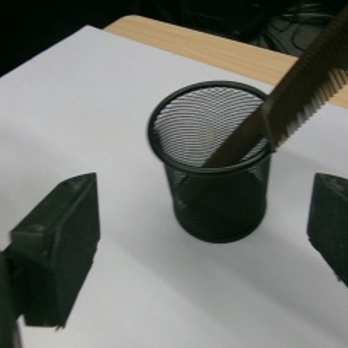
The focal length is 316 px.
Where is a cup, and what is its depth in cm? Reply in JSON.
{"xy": [219, 206], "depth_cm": 22.0}
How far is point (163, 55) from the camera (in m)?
0.452
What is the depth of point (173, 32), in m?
0.531
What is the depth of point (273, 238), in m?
0.256
